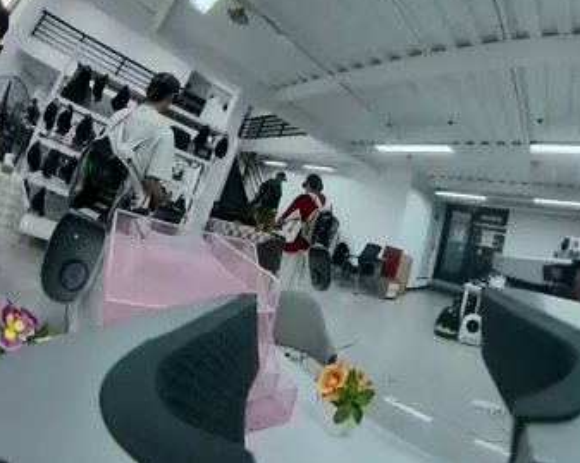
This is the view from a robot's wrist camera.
Q1. Camera distance of pixel (496,104) (feet)? Number only.
A1. 6.4

Q2. From this vantage point, how far off is pixel (183,116) (feet)? Number only.
A2. 9.8

Q3. Estimate depth: pixel (489,14). Measure in feet. Number only.
A3. 3.4

